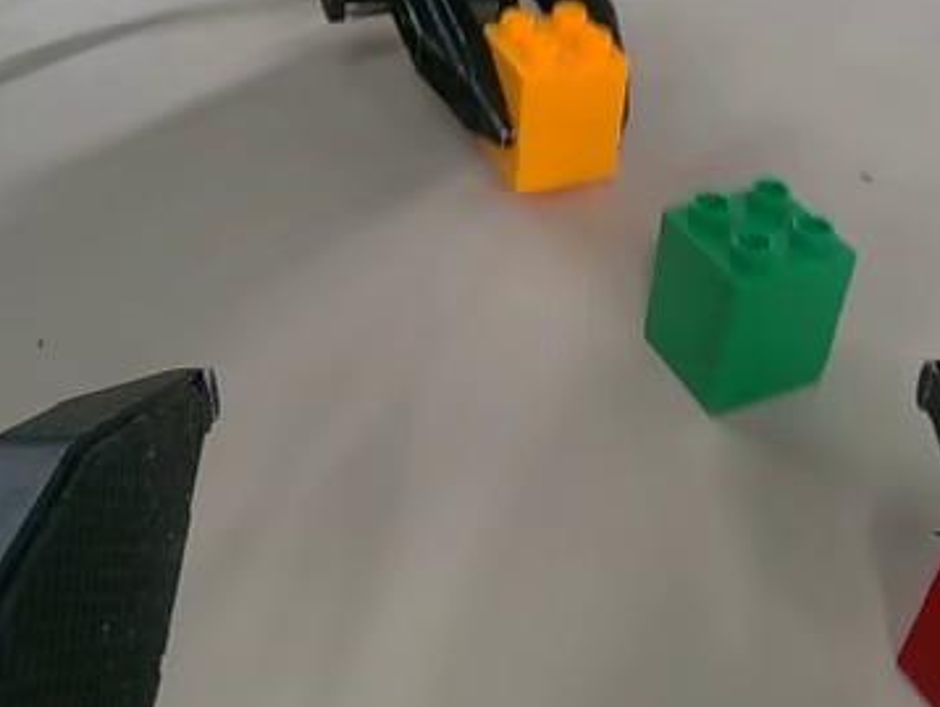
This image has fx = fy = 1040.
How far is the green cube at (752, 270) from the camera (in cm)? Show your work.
Actual size ~ 5.3 cm
Edge pixels: (730, 409), (768, 179)
Size in the image = sqrt((768 - 730)**2 + (409 - 179)**2) = 233 px
Distance = focal length * actual size / size in the image = 1040 * 5.3 / 233 = 23.7 cm
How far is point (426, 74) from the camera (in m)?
0.317
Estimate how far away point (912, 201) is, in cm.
30.6
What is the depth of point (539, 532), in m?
0.210
